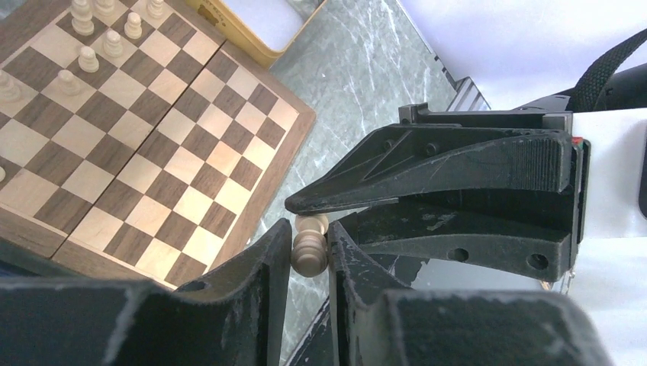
The range from the camera to point (x=113, y=195) is 30.4 centimetres.
Measured from the camera, point (x=68, y=81) is 28.5 centimetres away.
A straight line from point (x=68, y=81) to point (x=113, y=195) would be 10.6 centimetres long.
